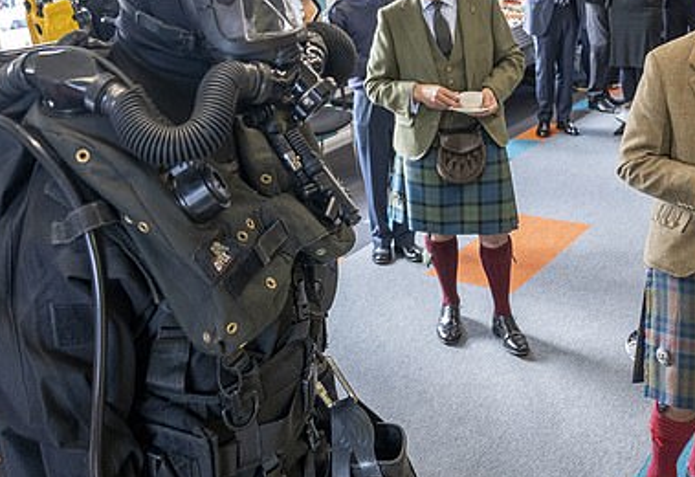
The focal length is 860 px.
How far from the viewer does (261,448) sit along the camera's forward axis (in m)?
1.21

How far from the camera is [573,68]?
624cm

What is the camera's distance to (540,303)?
373 cm

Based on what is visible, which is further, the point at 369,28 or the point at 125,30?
the point at 369,28

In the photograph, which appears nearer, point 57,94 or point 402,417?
point 57,94

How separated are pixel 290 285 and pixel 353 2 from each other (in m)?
3.07

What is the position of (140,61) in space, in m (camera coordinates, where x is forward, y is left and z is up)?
(1.22, 0.29, 0.25)

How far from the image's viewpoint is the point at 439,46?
3148mm

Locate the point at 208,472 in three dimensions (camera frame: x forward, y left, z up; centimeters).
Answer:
(116, 18, -31)

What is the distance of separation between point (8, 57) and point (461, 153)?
2.06 metres

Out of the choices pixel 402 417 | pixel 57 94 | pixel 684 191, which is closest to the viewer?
pixel 57 94

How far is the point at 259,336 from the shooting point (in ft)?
4.01

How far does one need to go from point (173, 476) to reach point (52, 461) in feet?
0.50

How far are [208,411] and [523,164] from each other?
471 cm

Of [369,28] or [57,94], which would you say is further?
[369,28]

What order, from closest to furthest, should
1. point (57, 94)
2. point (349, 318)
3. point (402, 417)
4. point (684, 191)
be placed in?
point (57, 94)
point (684, 191)
point (402, 417)
point (349, 318)

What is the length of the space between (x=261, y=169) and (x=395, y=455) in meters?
0.49

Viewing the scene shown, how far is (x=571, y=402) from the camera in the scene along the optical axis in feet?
9.76

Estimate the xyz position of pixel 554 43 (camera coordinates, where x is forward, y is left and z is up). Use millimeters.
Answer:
(6065, -1489, 1404)

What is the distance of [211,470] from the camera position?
3.81 feet

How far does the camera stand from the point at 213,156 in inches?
46.0

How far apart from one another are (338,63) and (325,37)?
0.16 ft

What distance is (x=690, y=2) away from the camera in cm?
616
